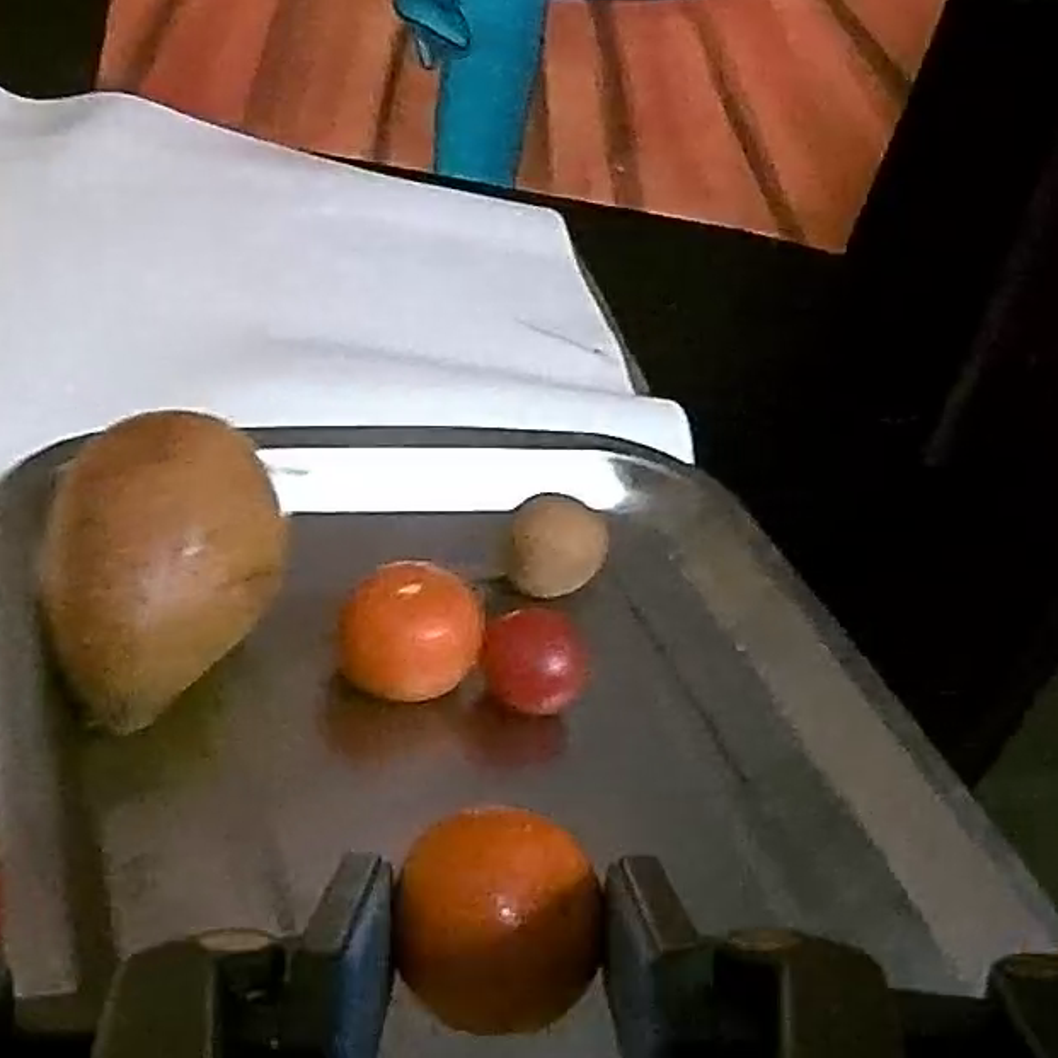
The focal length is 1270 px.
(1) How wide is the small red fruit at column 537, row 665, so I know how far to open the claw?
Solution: 2.3 centimeters.
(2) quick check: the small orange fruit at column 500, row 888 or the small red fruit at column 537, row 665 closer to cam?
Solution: The small orange fruit.
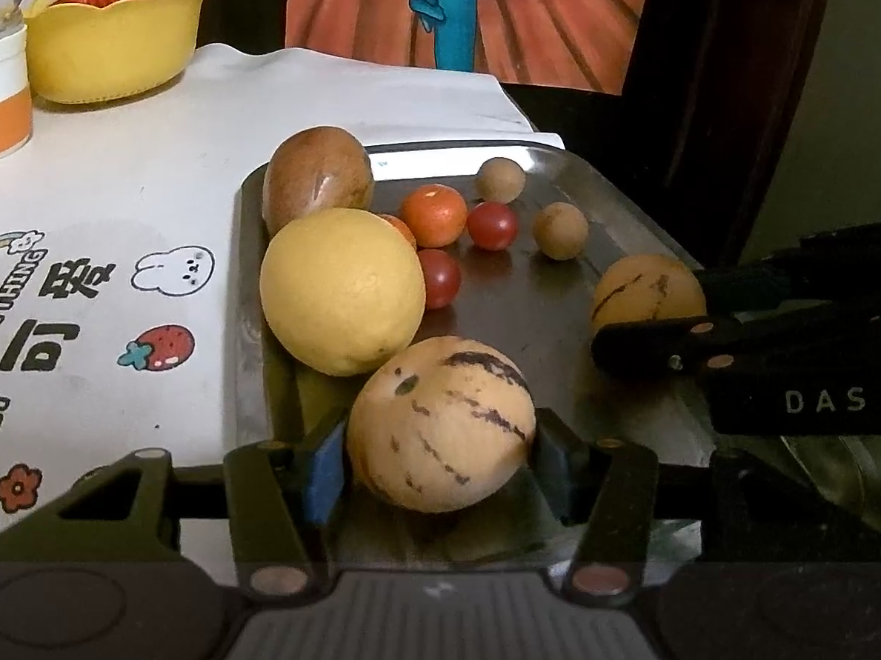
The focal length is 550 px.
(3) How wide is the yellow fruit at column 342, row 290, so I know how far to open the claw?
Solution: 5.4 centimeters.
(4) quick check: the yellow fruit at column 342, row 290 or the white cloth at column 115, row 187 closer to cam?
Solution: The yellow fruit.
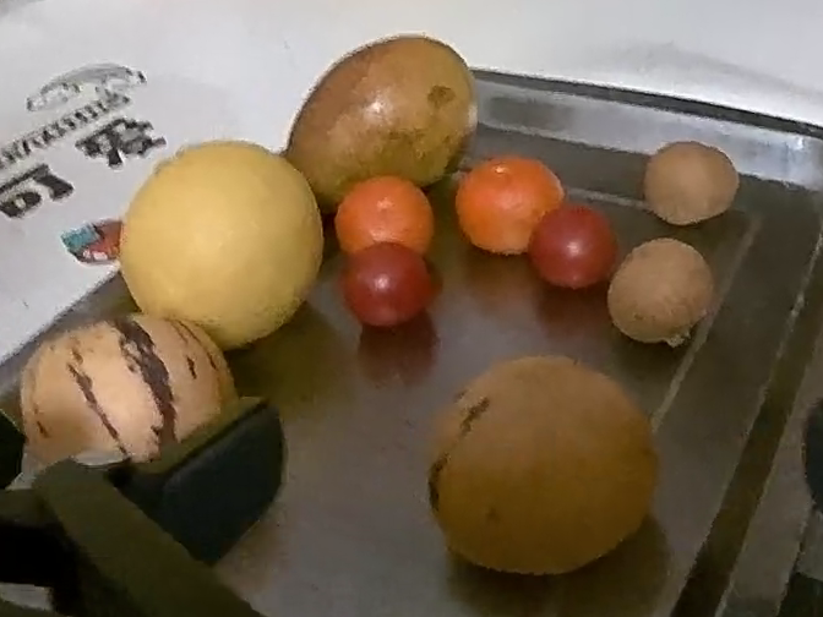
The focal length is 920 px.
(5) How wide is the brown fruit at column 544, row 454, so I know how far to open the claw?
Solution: 4.4 centimeters.
